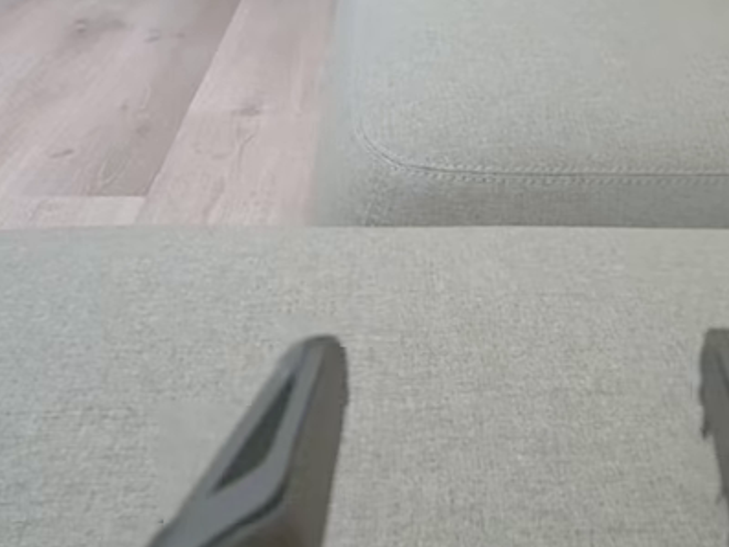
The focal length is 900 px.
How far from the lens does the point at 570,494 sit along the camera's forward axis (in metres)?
0.258

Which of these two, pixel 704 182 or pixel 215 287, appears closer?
pixel 215 287

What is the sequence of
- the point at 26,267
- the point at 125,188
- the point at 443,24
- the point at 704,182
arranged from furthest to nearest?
1. the point at 125,188
2. the point at 443,24
3. the point at 704,182
4. the point at 26,267

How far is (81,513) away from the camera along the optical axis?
27.1cm

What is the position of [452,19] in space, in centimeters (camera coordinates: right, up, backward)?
(7.6, 21.7, -76.6)

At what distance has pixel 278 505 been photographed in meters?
0.082

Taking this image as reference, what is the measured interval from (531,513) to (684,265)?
0.178 metres

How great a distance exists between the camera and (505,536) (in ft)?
0.810

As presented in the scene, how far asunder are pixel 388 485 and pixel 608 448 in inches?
2.73

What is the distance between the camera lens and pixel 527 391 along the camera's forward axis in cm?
30.2

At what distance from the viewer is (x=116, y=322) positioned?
0.361 meters

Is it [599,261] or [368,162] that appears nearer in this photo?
[599,261]

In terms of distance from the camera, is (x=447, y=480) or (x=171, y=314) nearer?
(x=447, y=480)

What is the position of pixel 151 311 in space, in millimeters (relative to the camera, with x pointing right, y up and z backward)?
(-81, -15, -367)

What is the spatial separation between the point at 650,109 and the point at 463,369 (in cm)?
36.7

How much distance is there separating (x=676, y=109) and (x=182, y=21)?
5.263ft

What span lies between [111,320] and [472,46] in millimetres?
432

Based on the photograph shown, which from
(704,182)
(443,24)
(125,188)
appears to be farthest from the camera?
(125,188)

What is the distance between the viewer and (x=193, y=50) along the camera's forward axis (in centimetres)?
184.7

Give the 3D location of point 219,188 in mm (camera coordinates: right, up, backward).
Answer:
(-196, 118, -1299)

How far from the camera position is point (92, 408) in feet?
1.031

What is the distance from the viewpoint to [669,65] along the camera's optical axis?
657 millimetres

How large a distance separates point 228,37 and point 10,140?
0.602 metres
